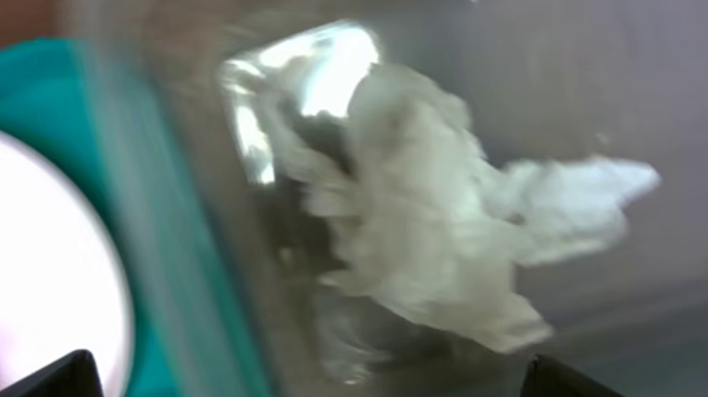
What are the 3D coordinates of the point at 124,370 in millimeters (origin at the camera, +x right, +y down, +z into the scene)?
(-106, 80, 206)

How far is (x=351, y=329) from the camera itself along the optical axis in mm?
218

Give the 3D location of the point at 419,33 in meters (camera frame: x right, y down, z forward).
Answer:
(0.028, -0.070, 0.205)

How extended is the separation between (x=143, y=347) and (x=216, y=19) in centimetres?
15.7

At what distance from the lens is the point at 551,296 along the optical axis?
0.727ft

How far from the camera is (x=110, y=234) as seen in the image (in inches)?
8.21

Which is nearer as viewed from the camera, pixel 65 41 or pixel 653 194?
pixel 65 41

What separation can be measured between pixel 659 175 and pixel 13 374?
31.3cm

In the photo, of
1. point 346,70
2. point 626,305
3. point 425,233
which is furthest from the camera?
point 626,305

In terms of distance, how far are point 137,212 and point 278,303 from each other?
77mm

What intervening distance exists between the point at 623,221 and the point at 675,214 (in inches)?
0.90

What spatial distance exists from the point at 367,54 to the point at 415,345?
134 millimetres

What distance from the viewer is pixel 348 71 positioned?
20.5 centimetres

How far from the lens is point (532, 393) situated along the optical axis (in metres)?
0.094

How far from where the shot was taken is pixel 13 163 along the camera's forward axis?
0.186m

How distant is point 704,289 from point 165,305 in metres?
0.247

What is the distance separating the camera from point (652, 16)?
209mm

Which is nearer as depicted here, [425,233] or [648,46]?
[425,233]

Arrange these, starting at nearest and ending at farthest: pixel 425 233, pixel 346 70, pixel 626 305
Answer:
pixel 425 233 < pixel 346 70 < pixel 626 305

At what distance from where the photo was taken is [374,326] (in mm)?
219

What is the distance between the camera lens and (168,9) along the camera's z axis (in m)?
0.202

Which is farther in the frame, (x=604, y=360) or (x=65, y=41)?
(x=604, y=360)

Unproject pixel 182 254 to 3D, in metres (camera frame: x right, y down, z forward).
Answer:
(-0.079, 0.026, 0.208)
